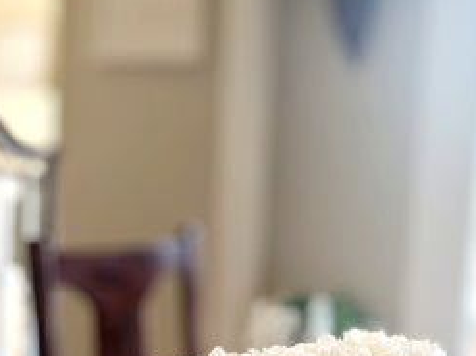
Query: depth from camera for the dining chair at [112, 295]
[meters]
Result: 3.39
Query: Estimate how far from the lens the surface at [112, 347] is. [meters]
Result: 3.39
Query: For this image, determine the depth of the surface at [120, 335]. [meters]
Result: 3.39
